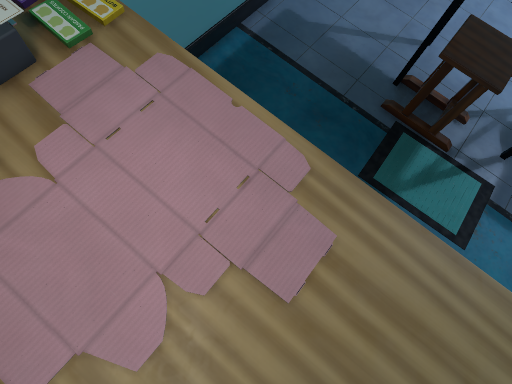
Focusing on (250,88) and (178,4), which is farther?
(250,88)

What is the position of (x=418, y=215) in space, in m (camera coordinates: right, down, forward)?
(0.701, 0.101, 1.466)

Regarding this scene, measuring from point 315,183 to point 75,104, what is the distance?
44.1 centimetres

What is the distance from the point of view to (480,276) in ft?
1.86

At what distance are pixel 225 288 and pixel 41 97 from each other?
0.46m

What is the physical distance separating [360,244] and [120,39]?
588 millimetres

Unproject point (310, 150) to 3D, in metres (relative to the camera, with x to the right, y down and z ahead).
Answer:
(0.099, -0.075, 0.618)

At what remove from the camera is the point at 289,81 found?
1.66 m

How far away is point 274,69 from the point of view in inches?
65.93

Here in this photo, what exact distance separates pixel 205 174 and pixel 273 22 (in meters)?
1.50

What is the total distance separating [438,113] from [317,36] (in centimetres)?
73.2

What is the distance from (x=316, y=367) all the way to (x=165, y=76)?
1.815ft

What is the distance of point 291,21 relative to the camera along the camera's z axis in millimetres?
1809

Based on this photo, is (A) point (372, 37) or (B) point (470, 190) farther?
(A) point (372, 37)

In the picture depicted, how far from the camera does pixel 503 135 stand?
169.2cm

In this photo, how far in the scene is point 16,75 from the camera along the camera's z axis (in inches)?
23.73

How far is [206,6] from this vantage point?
4.810ft

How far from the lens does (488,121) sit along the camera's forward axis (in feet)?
5.62

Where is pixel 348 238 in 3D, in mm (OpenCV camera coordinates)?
(153, 77, 563)

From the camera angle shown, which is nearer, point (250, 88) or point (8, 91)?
point (8, 91)

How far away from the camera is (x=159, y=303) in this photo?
0.49m

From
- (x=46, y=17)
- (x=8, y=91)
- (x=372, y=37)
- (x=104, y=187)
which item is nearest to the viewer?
(x=104, y=187)

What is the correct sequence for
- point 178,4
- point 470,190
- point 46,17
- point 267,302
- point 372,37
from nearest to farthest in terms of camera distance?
1. point 267,302
2. point 46,17
3. point 178,4
4. point 470,190
5. point 372,37
